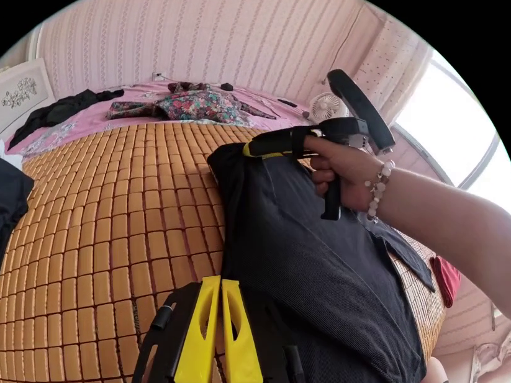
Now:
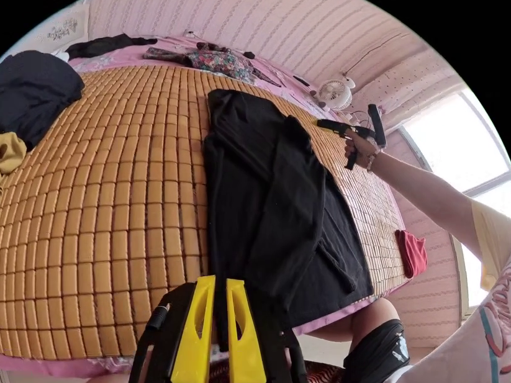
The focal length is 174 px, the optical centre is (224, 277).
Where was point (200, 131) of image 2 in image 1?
[208, 255]
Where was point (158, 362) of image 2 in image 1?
on the gripper
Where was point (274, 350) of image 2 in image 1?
on the gripper
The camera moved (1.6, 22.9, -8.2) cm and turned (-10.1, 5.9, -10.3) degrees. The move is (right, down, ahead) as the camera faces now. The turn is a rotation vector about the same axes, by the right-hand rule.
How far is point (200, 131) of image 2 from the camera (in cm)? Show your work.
Same point in image 1: (208, 255)
Lens distortion: too large to triangulate
Depth by eye ≈ 27.9 cm
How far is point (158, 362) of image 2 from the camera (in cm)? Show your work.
Same point in image 1: it moves with the camera, so can't triangulate
Depth by eye ≈ 6.6 cm
